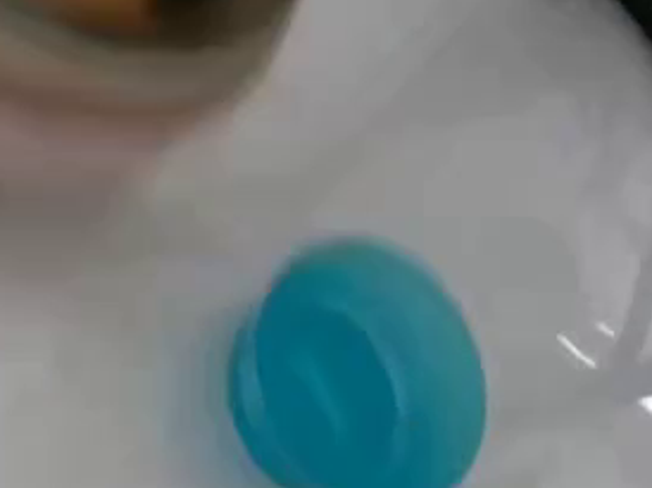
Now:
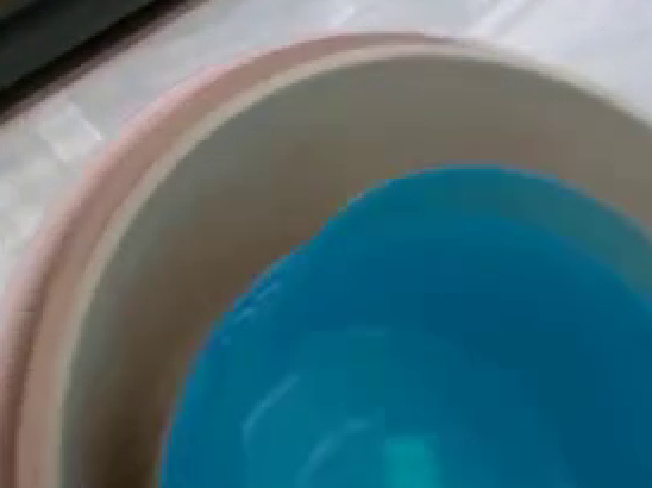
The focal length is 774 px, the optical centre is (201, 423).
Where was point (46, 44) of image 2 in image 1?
out of view
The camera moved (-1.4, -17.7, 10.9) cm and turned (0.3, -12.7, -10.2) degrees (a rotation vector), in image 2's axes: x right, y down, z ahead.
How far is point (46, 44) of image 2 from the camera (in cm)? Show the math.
Match in image 1: out of view, so can't triangulate
Estimated depth ≈ 19.8 cm
